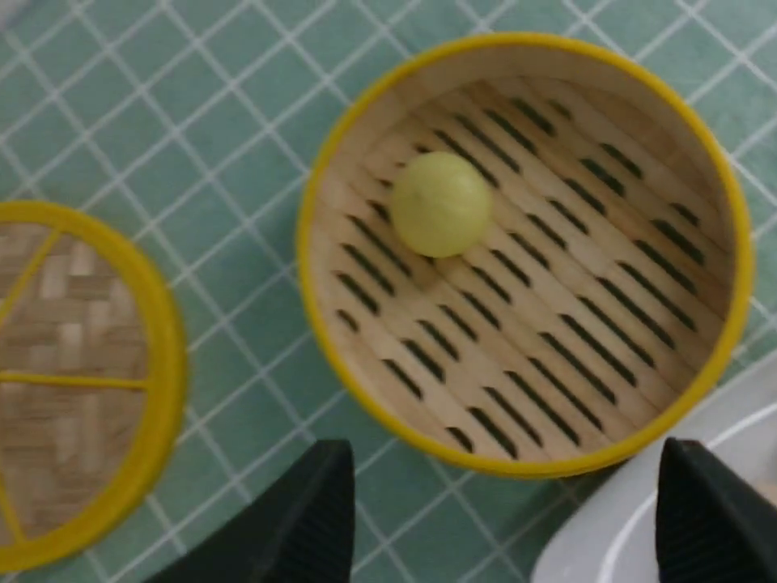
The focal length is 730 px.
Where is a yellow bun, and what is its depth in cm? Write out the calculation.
Position in the image: (441, 203)
Opposite edges: (405, 166), (474, 246)
Span in the image = sqrt((474 - 405)^2 + (246 - 166)^2) = 106 px
True span: about 5.5 cm
Depth = focal length * true span / span in the image = 730 * 5.5 / 106 = 37.9 cm
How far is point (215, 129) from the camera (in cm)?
47.8
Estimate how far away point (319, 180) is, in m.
0.391
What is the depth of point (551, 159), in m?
0.402
